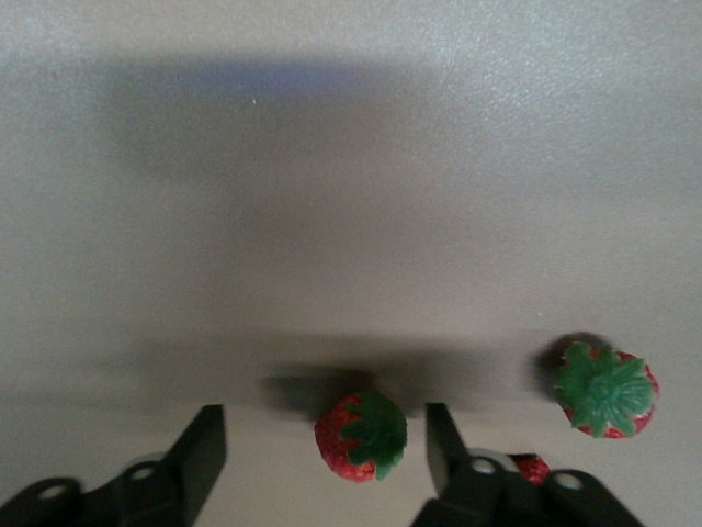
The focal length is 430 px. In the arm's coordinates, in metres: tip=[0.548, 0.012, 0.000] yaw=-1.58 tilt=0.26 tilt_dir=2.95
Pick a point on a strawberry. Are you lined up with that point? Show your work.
Strawberry: at (362, 434)
Where the gripper would land: (325, 419)
Offset right in the picture ~ 0.014 m
Offset up in the picture ~ 0.008 m (measured parallel to the ground, though from here the point appears below the landing spot)
Picture right, in the arm's axes = (cos(yaw), sin(yaw)) = (cos(-1.58), sin(-1.58)) = (-0.009, -1.000)
Picture up, in the arm's axes = (-sin(yaw), cos(yaw)) = (1.000, -0.009)
Move = offset right * picture right + offset up * picture up = 0.014 * (-0.009, -1.000) + 0.008 * (1.000, -0.009) = (0.008, -0.014) m
Goal = tip + move = (0.548, 0.012) + (0.008, -0.014) = (0.556, -0.002) m
Distance to move = sqrt(0.008**2 + (-0.014)**2) = 0.016 m
Lined up (within 0.02 m)? 0.016 < 0.02, so yes
